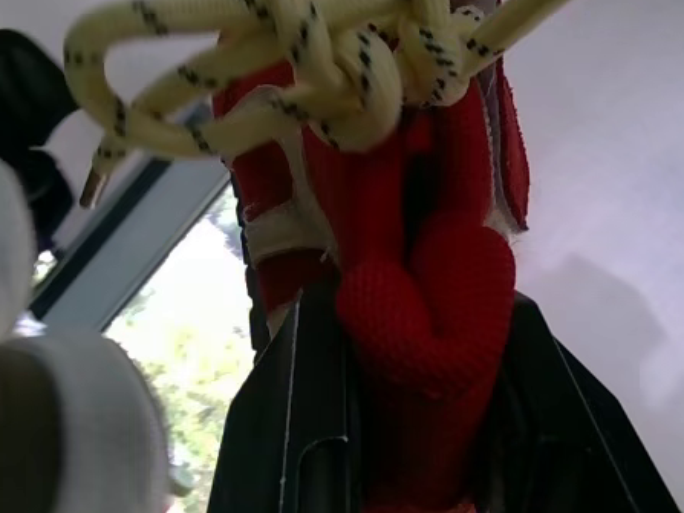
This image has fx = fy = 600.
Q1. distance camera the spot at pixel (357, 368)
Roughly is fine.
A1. 7cm

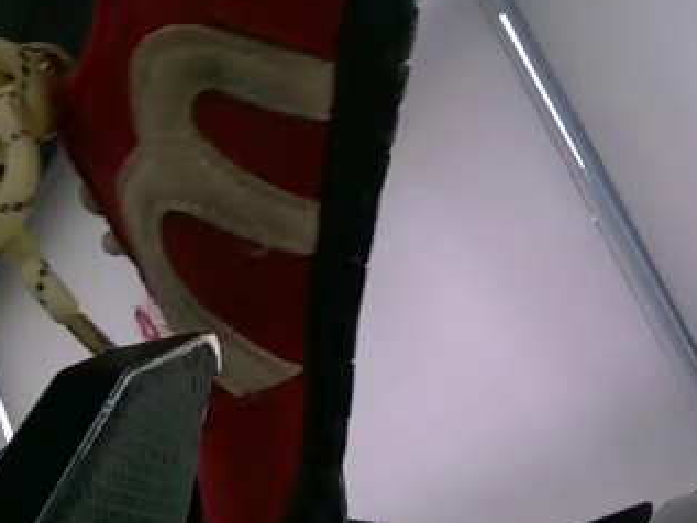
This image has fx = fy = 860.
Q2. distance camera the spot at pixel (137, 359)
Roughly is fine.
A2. 9cm

